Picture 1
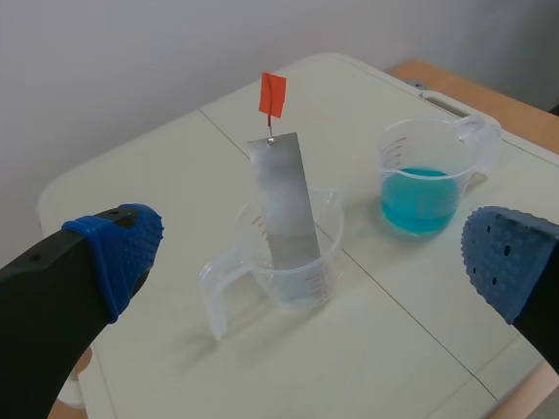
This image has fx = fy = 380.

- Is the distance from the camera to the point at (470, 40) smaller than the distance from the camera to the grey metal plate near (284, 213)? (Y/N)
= N
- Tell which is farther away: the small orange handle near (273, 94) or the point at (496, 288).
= small orange handle near (273, 94)
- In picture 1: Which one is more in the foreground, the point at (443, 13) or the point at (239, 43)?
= point at (239, 43)
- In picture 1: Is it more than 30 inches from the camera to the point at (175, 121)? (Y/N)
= N
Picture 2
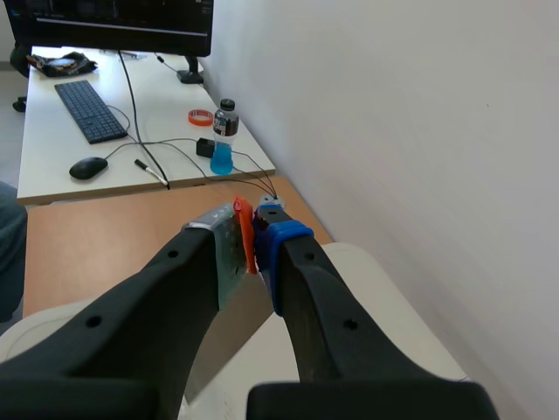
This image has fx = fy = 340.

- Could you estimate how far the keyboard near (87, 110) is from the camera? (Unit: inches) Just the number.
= 43.6
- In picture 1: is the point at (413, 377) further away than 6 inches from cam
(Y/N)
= Y
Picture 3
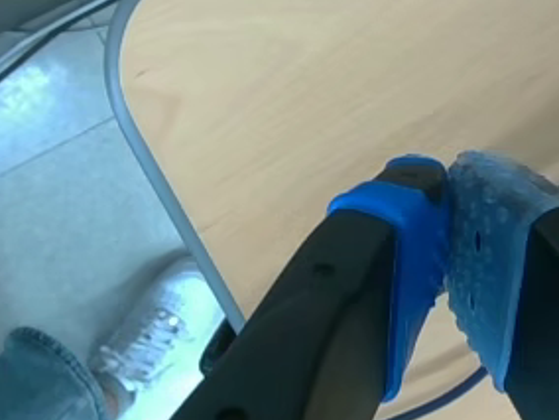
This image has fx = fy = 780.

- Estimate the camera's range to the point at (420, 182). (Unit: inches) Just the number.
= 4.6
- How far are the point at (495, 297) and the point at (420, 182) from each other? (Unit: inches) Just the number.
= 0.8
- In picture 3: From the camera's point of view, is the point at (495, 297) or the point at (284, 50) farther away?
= point at (284, 50)
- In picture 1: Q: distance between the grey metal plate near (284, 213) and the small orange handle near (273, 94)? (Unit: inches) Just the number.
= 4.1
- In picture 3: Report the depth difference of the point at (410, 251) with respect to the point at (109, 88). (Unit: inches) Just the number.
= -9.5
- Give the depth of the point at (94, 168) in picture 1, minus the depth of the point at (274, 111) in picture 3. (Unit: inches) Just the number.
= 8.5
